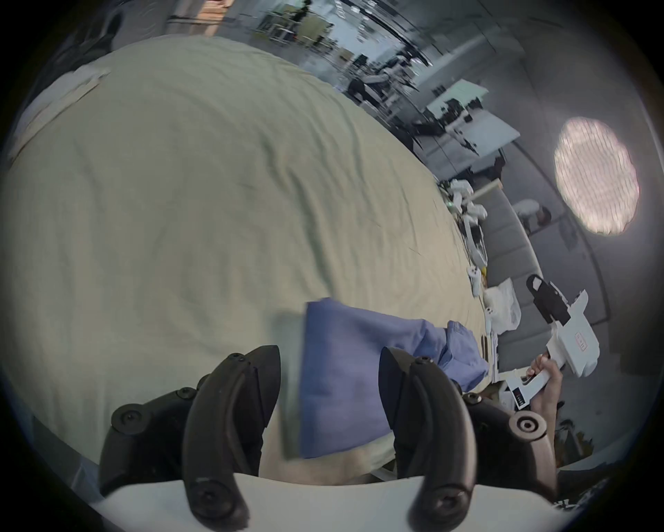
estimated depth of the point at (323, 97) (centimetres) ... 47.8
depth reading for the point at (492, 287) (centimetres) ... 81.7
farther item, the point at (240, 161) vs the point at (196, 363) ... point at (240, 161)
Euclidean distance the point at (236, 142) to the point at (240, 161) (centimetres) ... 4.0
depth at the point at (236, 142) (centimetres) ... 20.7
the point at (349, 250) depth estimate (centimetres) ... 26.1
the point at (420, 287) observed depth (centimetres) ... 35.3
d(the point at (349, 250), the point at (196, 363)) (centimetres) ... 21.5
